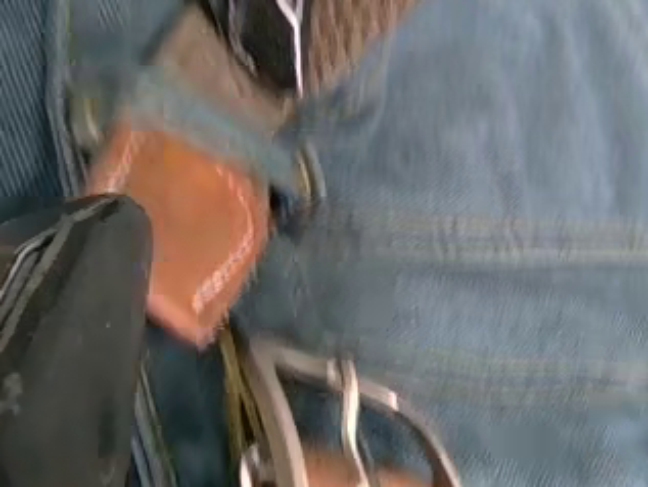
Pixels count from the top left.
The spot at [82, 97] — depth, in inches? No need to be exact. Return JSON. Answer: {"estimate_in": 5}
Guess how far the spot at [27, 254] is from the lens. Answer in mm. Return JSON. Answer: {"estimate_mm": 76}
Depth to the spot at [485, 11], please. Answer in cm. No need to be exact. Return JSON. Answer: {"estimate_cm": 25}
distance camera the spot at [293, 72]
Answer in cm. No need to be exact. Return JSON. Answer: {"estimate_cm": 16}
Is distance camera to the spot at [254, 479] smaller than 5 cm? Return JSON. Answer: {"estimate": false}
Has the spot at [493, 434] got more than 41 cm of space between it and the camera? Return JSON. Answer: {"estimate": false}
